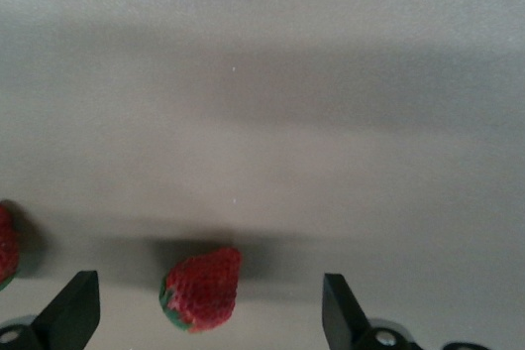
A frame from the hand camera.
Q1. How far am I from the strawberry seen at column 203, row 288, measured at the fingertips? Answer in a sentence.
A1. Right now, the strawberry seen at column 203, row 288 is 11 mm from the gripper tips.

